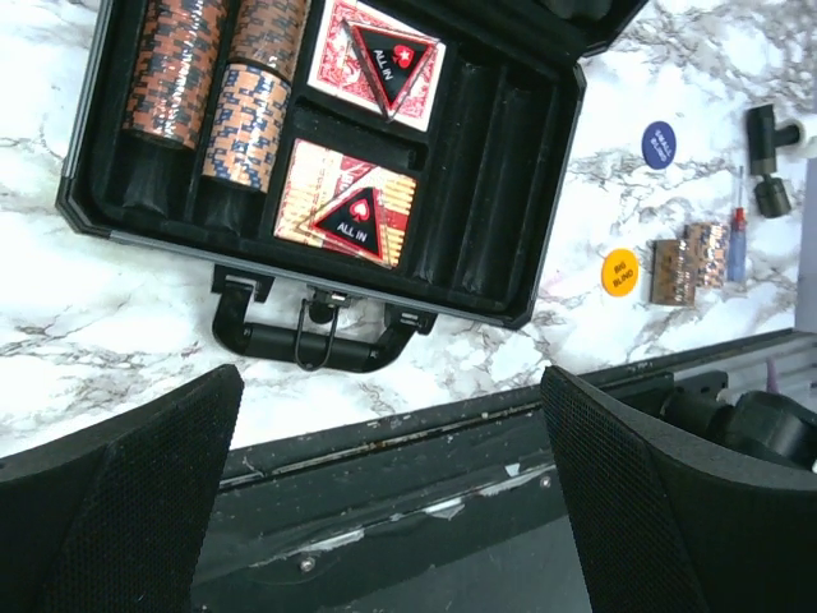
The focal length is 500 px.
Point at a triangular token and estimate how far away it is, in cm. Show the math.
Location: (392, 58)
Opposite edges: (376, 97), (392, 31)
Size in pixels = √((392 − 376)² + (97 − 31)²) = 68 px
Real size ≈ 4.6 cm
Depth = focal length × real size / size in pixels = 500 × 4.6 / 68 = 33.8 cm
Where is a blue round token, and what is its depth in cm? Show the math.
Location: (659, 143)
Opposite edges: (659, 121), (659, 169)
Size in pixels = 169 − 121 = 48 px
Real size ≈ 4.7 cm
Depth = focal length × real size / size in pixels = 500 × 4.7 / 48 = 49.0 cm
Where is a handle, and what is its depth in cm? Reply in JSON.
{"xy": [310, 350], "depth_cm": 35.4}
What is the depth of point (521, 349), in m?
0.465
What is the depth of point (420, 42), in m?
0.346
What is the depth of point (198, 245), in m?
0.292
